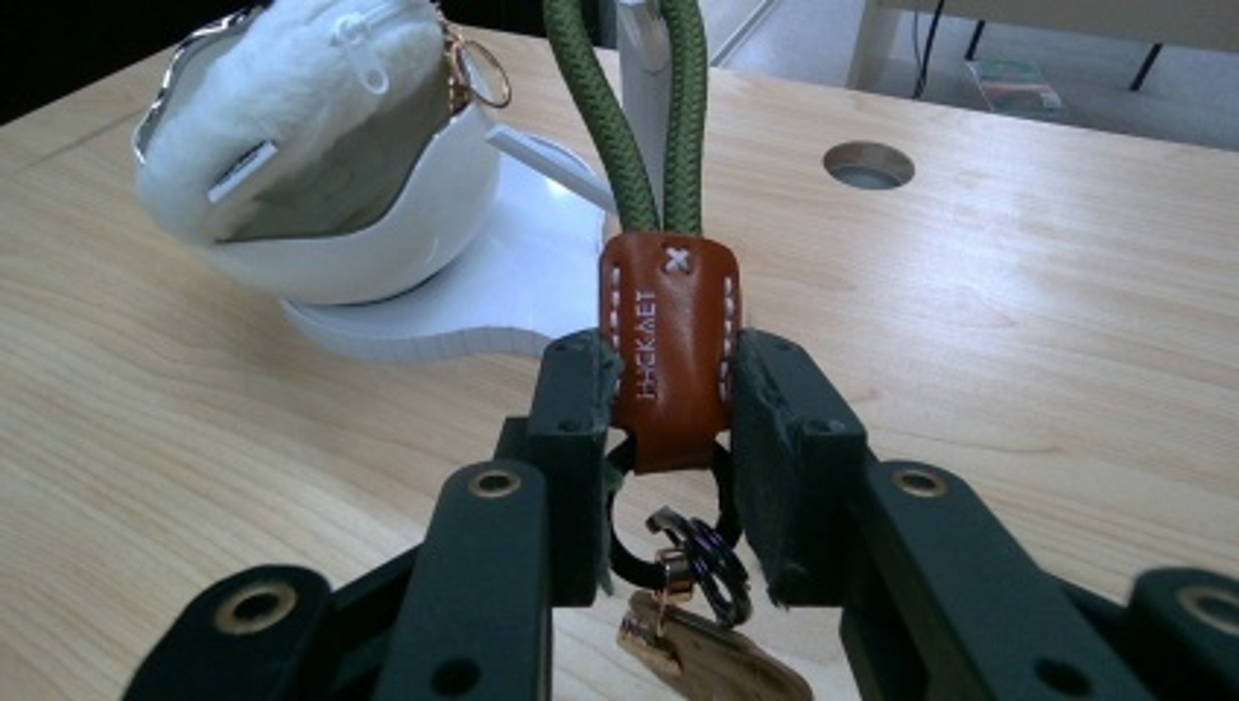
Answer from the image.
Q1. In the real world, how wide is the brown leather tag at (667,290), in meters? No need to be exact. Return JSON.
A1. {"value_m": 0.02}

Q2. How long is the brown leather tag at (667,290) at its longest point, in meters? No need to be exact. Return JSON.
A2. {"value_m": 0.04}

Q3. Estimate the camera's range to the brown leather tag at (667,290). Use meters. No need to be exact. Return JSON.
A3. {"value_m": 0.09}

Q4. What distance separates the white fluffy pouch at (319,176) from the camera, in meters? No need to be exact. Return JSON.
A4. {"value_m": 0.20}

